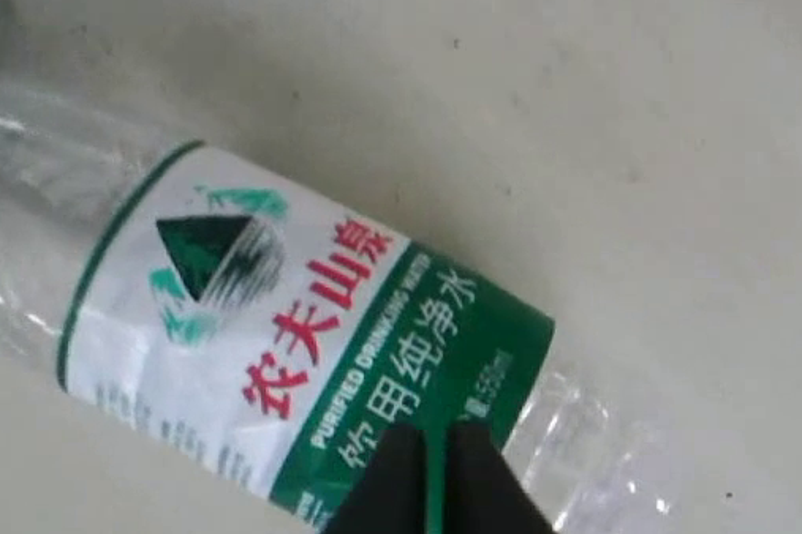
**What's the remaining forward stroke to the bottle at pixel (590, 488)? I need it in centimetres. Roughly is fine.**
7

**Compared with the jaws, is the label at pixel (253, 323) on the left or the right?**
left

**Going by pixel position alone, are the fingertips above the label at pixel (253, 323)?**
no

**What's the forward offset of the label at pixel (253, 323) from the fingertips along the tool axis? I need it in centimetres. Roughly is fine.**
5

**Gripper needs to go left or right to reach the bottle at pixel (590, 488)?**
right

